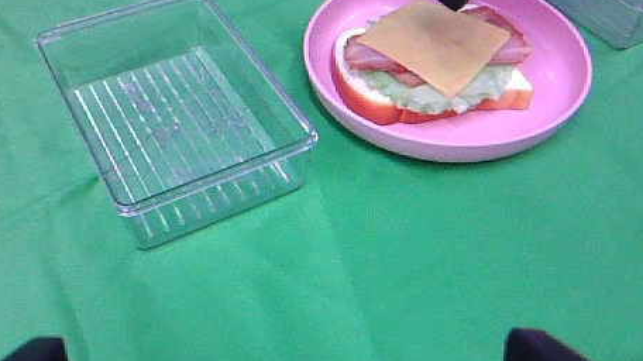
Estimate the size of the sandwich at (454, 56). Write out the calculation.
Real size ~ 14.6 cm
Opposite edges: (332, 72), (529, 47)
Apparent size = sqrt((529 - 332)**2 + (72 - 47)**2) = 199 px
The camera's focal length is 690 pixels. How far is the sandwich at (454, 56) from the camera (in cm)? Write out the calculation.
Depth = focal length * real size / apparent size = 690 * 14.6 / 199 = 50.6 cm
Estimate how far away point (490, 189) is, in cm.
47.0
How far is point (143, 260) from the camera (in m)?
0.43
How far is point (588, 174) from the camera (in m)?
0.48
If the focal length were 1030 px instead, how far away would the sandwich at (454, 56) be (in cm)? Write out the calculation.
Depth = focal length * real size / apparent size = 1030 * 14.6 / 199 = 75.6 cm
